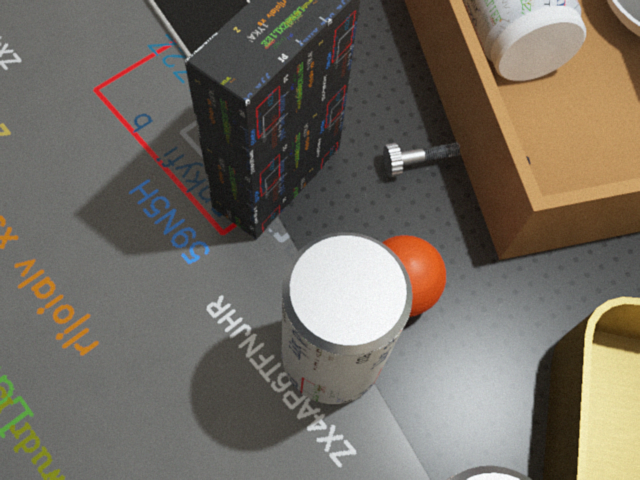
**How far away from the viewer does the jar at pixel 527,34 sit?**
0.502 m

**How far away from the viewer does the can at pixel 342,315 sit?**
0.346 m

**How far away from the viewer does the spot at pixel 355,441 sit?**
0.441 m

